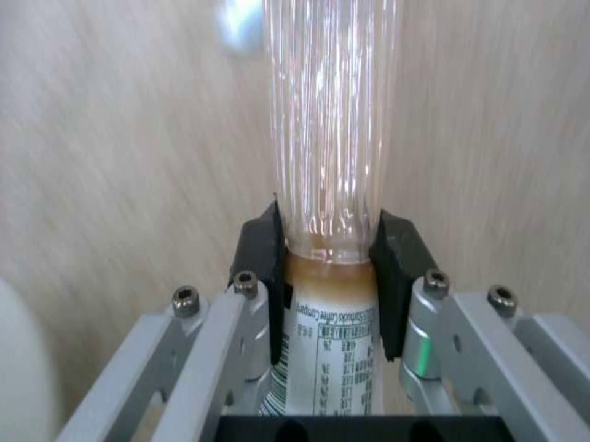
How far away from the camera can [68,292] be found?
34.3 cm

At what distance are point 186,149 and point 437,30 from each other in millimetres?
237

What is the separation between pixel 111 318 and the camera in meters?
0.32

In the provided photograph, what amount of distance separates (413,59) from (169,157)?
0.24 m

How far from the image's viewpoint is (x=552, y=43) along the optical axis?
0.18 metres

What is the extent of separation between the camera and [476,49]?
0.20 metres

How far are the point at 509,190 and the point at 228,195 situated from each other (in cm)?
22.1

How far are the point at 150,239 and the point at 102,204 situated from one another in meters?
0.08

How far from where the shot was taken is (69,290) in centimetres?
34.4

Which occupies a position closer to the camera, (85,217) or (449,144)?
(449,144)

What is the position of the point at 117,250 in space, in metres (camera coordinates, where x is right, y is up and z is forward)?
(-0.196, -0.029, 0.325)

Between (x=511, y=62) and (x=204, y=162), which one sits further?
(x=204, y=162)

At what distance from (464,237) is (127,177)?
0.33 meters

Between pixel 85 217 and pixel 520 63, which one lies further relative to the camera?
pixel 85 217

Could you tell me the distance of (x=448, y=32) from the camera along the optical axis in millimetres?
203

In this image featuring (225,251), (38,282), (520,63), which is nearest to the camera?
(520,63)

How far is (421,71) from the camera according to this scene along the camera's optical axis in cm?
20.8

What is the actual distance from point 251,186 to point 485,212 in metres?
0.18

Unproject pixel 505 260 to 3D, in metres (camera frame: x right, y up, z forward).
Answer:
(0.136, -0.023, 0.196)

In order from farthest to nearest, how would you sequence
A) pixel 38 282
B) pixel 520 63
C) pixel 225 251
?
1. pixel 38 282
2. pixel 225 251
3. pixel 520 63

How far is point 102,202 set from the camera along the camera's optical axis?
1.107 feet

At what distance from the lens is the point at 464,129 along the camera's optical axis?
19.7cm

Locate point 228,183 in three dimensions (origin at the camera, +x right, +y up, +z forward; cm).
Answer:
(-6.5, 2.3, 28.6)
